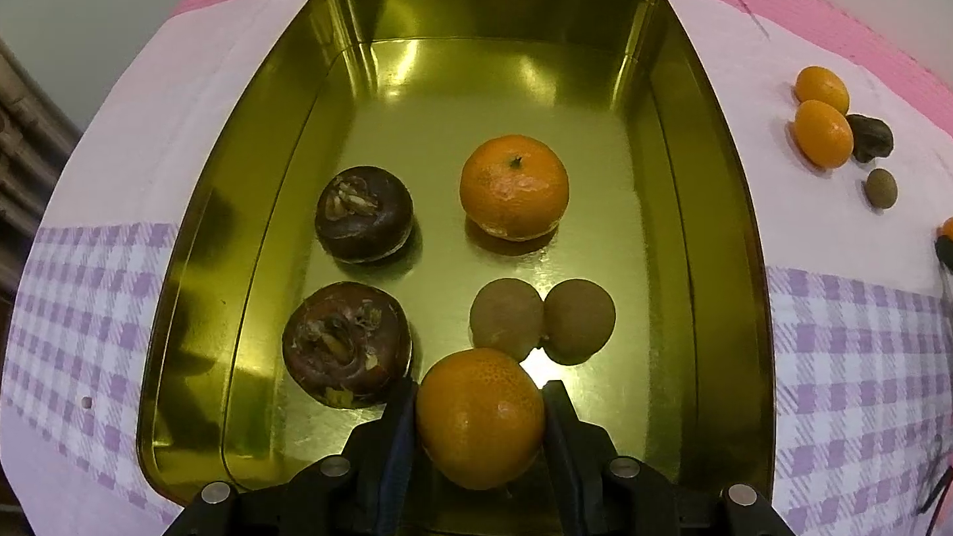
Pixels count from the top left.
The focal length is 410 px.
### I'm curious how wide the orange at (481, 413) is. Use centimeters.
Approx. 3.3 centimeters

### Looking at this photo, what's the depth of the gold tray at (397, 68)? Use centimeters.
Approx. 18.8 centimeters

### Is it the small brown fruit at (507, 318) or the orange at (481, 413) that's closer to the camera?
The orange

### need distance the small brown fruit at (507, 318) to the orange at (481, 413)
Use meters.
Approx. 0.034 meters

